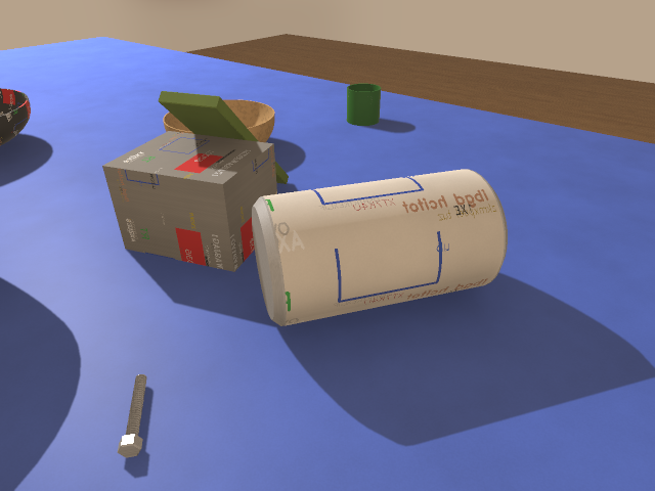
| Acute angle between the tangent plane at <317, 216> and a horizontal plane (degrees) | 25 |
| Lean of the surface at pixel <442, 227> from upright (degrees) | 39 |
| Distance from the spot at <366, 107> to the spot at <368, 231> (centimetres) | 32.6 |
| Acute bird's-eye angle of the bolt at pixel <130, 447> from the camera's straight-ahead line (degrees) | 11 |
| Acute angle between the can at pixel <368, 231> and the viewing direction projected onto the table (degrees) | 74 |
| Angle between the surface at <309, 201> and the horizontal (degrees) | 5 |
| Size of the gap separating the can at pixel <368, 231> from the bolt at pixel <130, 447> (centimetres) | 6.2 |
